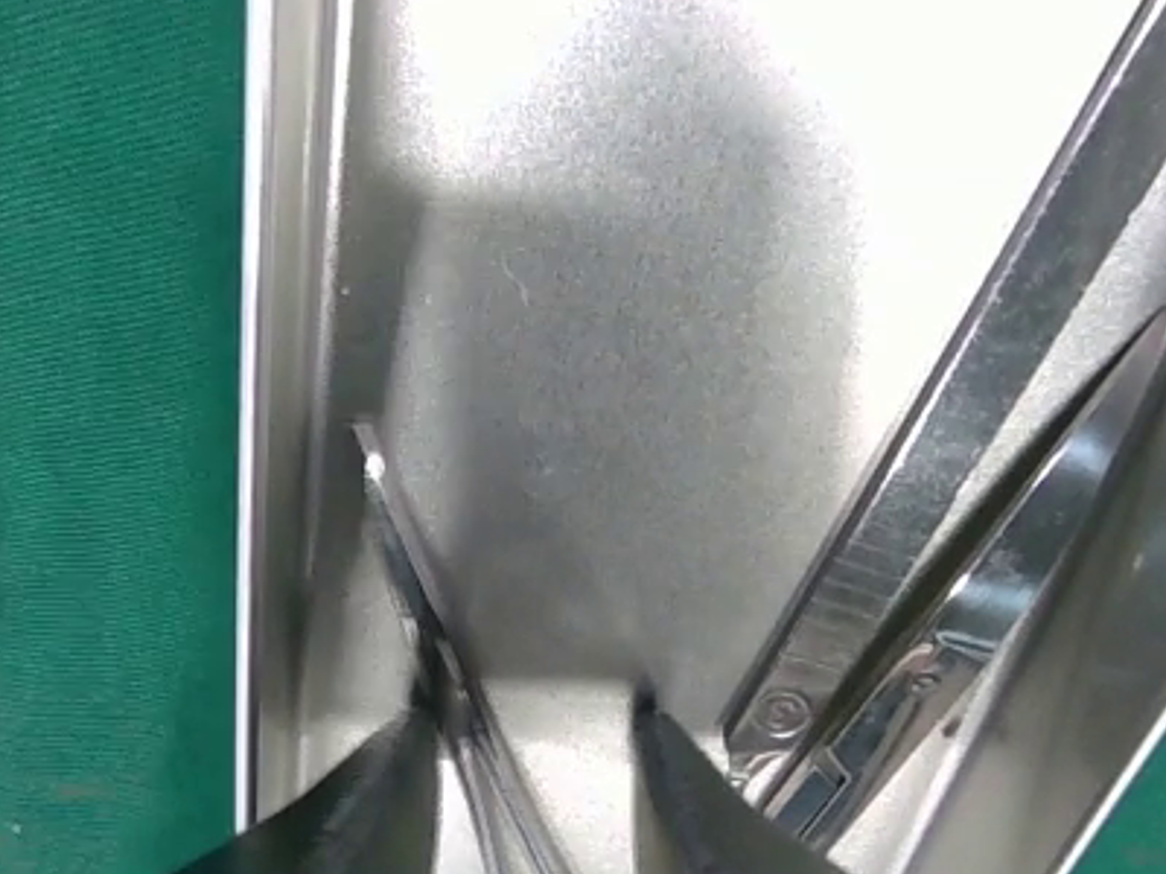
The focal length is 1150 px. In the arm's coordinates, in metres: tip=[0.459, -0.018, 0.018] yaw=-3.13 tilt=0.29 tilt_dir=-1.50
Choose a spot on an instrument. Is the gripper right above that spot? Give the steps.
Instrument: pixel (916, 671)
Spot straight below the gripper: (539, 725)
Gap right in the picture ≈ 0.047 m
Gap up in the picture ≈ 0.010 m
Picture right, in the arm's axes = (cos(yaw), sin(yaw)) = (cos(-3.13), sin(-3.13)) = (-1.000, -0.012)
Picture up, in the arm's axes = (-sin(yaw), cos(yaw)) = (0.012, -1.000)
Move = gap right * picture right + gap up * picture up = 0.047 * (-1.000, -0.012) + 0.010 * (0.012, -1.000) = (-0.047, -0.011) m
Goal = tip + move = (0.459, -0.018) + (-0.047, -0.011) = (0.412, -0.029) m
Length of the move = sqrt((-0.047)^2 + (-0.011)^2) = 0.048 m
Lined up (within 0.02 m)? 0.048 >= 0.02, so no
